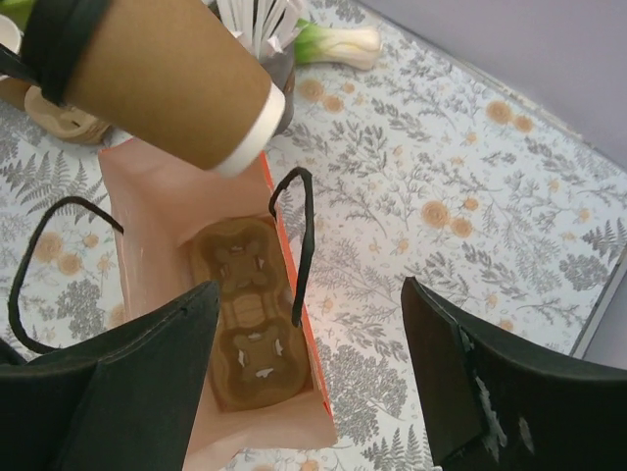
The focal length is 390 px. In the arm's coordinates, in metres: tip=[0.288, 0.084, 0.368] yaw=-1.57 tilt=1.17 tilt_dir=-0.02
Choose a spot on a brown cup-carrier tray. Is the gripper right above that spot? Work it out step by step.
Brown cup-carrier tray: pixel (260, 368)
Spot straight below the gripper: (299, 334)
Offset right in the picture ≈ -0.045 m
Offset up in the picture ≈ -0.039 m
Picture right, in the arm's axes = (cos(yaw), sin(yaw)) = (cos(-1.57), sin(-1.57)) = (0.001, -1.000)
Picture up, in the arm's axes = (-sin(yaw), cos(yaw)) = (1.000, 0.001)
Move = offset right × picture right + offset up × picture up = -0.045 × (0.001, -1.000) + (-0.039) × (1.000, 0.001) = (-0.039, 0.045) m
New position = tip + move = (0.288, 0.084) + (-0.039, 0.045) = (0.249, 0.129) m
Length of the move = √((-0.039)² + 0.045²) = 0.060 m
Lined up (within 0.02 m)? 0.060 ≥ 0.02, so no
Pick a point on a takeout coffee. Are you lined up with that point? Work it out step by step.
Takeout coffee: pixel (153, 68)
Spot straight below the gripper: (299, 334)
Offset right in the picture ≈ -0.067 m
Offset up in the picture ≈ 0.090 m
Picture right, in the arm's axes = (cos(yaw), sin(yaw)) = (cos(-1.57), sin(-1.57)) = (0.001, -1.000)
Picture up, in the arm's axes = (-sin(yaw), cos(yaw)) = (1.000, 0.001)
Move = offset right × picture right + offset up × picture up = -0.067 × (0.001, -1.000) + 0.090 × (1.000, 0.001) = (0.090, 0.067) m
New position = tip + move = (0.288, 0.084) + (0.090, 0.067) = (0.378, 0.151) m
Length of the move = √(0.090² + 0.067²) = 0.112 m
Lined up (within 0.02 m)? 0.112 ≥ 0.02, so no
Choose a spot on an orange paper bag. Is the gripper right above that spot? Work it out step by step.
Orange paper bag: pixel (197, 226)
Spot straight below the gripper: (299, 334)
Offset right in the picture ≈ -0.122 m
Offset up in the picture ≈ 0.120 m
Picture right, in the arm's axes = (cos(yaw), sin(yaw)) = (cos(-1.57), sin(-1.57)) = (0.001, -1.000)
Picture up, in the arm's axes = (-sin(yaw), cos(yaw)) = (1.000, 0.001)
Move = offset right × picture right + offset up × picture up = -0.122 × (0.001, -1.000) + 0.120 × (1.000, 0.001) = (0.120, 0.122) m
New position = tip + move = (0.288, 0.084) + (0.120, 0.122) = (0.408, 0.206) m
Length of the move = √(0.120² + 0.122²) = 0.171 m
Lined up (within 0.02 m)? 0.171 ≥ 0.02, so no
